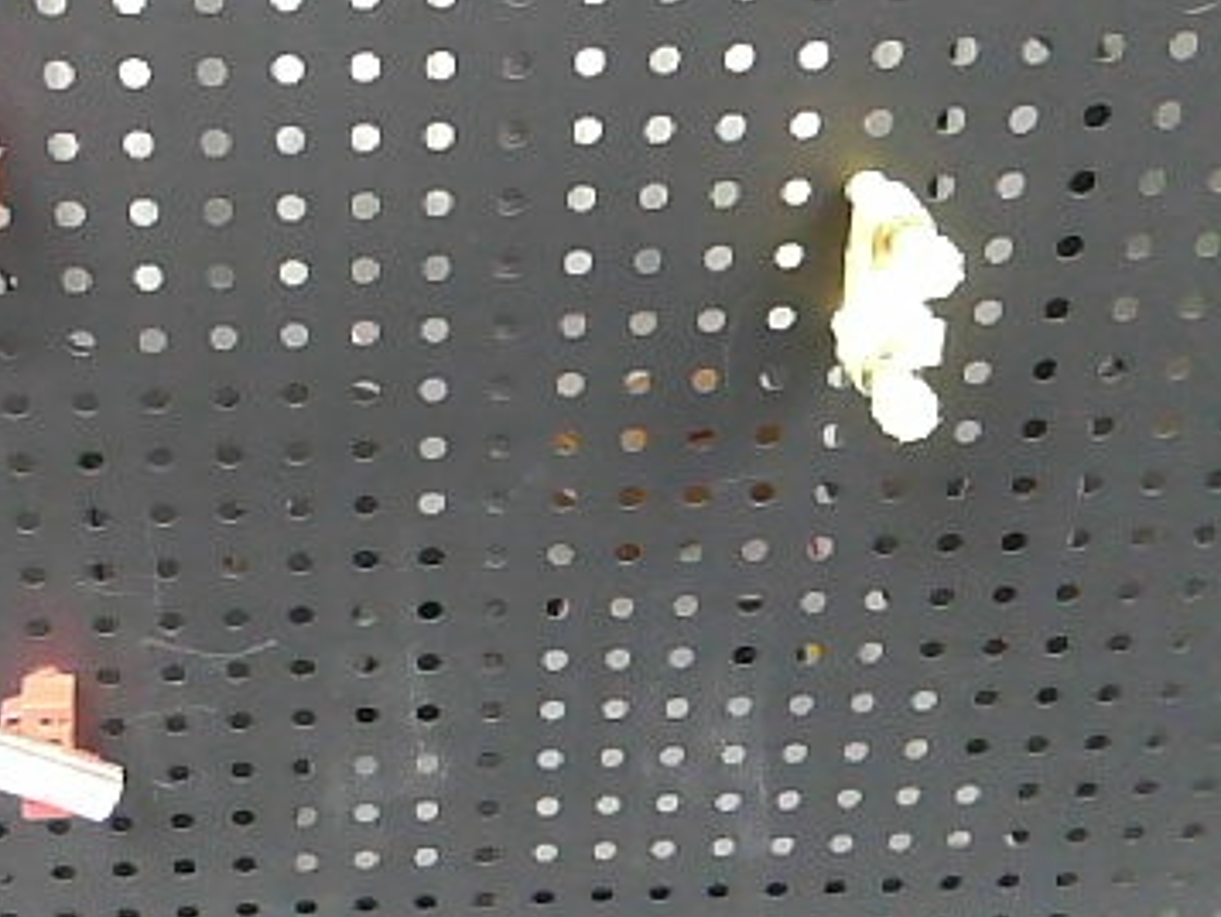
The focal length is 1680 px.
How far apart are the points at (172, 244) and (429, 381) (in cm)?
6.7
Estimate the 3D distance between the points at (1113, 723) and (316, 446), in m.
0.226
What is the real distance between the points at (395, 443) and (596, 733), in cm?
10.3
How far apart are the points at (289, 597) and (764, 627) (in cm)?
11.9
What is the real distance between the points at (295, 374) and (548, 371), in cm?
5.8
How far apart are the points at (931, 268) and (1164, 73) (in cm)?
7.9
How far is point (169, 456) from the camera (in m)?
0.389
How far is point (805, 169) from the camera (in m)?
0.365
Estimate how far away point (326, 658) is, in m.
0.418
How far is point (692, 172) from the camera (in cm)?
36.4
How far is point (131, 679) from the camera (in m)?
0.416
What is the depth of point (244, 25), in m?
0.344
